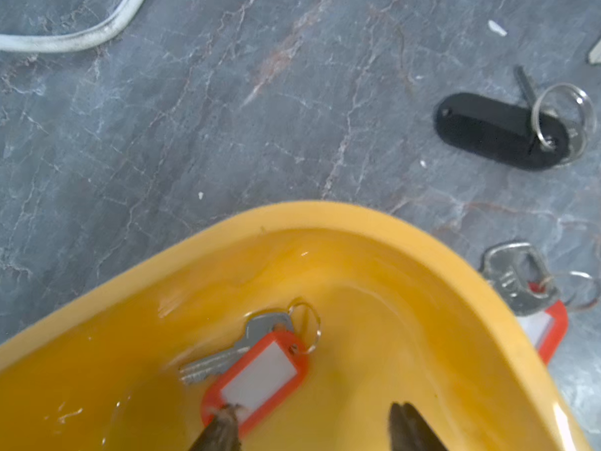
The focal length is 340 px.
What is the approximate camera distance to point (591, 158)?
0.125m

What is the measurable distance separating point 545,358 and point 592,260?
3.9 cm

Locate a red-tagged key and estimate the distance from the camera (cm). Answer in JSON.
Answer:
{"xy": [258, 377], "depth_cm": 12.9}

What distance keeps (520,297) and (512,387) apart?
65 mm

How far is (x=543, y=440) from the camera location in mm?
64

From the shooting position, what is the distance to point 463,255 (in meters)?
0.129

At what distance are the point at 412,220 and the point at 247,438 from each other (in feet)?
0.338

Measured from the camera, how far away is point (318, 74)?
0.499 feet

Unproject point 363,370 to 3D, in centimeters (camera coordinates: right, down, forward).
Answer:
(2.4, 5.2, 12.6)

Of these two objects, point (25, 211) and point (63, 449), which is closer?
point (63, 449)

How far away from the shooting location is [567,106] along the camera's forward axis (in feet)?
0.424

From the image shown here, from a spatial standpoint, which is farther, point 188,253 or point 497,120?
point 497,120

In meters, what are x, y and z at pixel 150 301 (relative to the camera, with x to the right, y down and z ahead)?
(-0.039, 0.019, 0.090)

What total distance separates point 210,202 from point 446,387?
118mm

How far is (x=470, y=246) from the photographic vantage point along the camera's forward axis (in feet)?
0.423

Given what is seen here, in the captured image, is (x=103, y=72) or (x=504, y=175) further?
(x=103, y=72)

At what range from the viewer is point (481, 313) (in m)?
0.065

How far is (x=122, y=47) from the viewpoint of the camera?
17.4 centimetres
